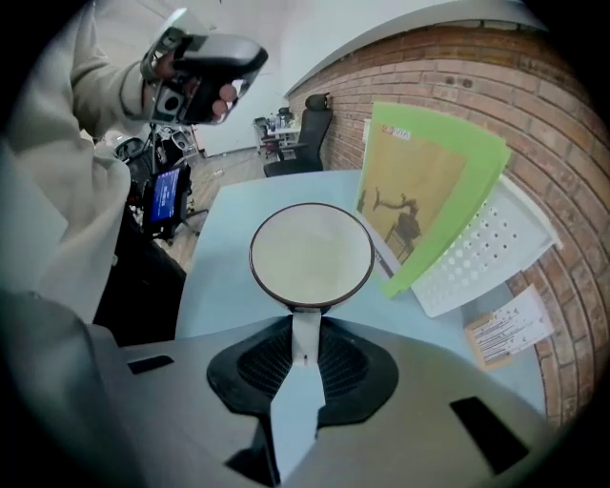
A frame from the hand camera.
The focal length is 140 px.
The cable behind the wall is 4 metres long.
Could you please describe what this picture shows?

It is a wide-angle view from a gripper facing a round, pale object with a dark rim at a light blue table, with a green-bordered booklet and a white perforated basket by a brick wall, and a person holding a device on the left.

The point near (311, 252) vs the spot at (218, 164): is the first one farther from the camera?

No.

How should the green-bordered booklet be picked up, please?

Gently by its edges, without bending it.

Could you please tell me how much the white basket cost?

Sorry, the photo can't tell me.

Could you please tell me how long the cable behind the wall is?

The cable behind the wall is 4 metres long.

